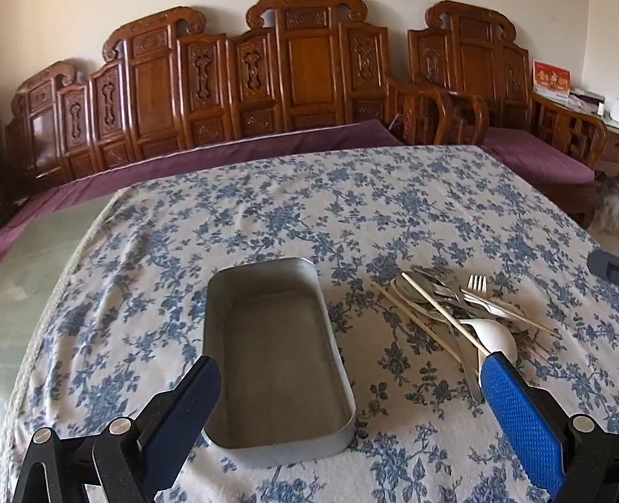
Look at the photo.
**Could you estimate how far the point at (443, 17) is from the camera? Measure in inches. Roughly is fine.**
Roughly 45 in

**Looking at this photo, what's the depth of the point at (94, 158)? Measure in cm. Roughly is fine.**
Roughly 127 cm

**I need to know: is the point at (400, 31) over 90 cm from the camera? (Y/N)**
Y

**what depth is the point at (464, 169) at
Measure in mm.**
Roughly 663 mm

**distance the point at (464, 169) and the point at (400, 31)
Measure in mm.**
Roughly 991 mm

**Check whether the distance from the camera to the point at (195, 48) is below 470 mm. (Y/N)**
N

